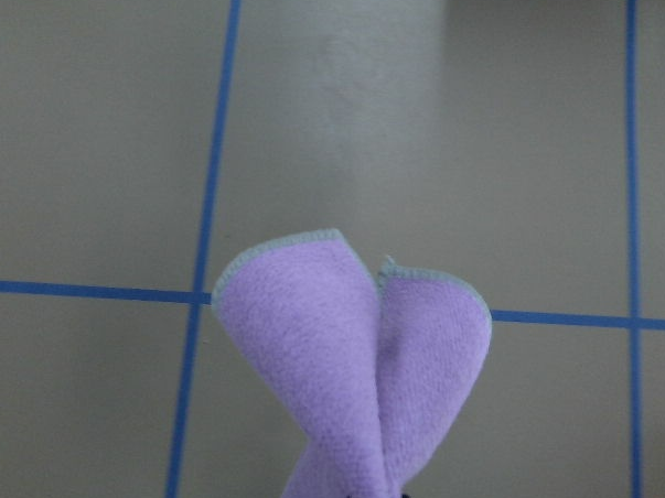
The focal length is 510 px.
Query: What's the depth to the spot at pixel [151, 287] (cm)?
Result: 44.6 centimetres
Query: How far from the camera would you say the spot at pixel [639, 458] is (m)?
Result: 0.450 metres
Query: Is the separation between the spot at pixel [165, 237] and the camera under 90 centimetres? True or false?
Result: true
